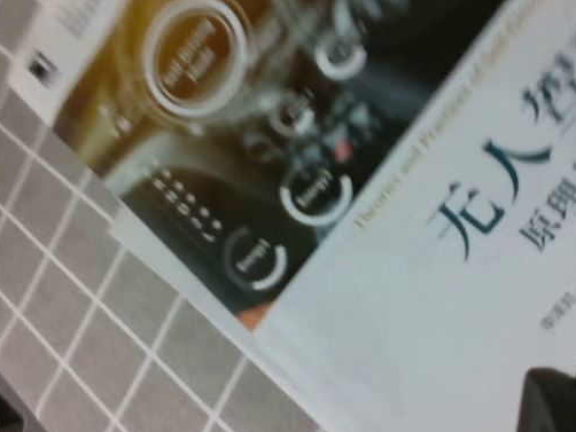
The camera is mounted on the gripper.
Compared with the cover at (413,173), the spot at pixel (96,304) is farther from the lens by 15 cm.
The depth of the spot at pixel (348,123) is 24 cm.
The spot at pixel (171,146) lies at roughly 29 cm from the camera.
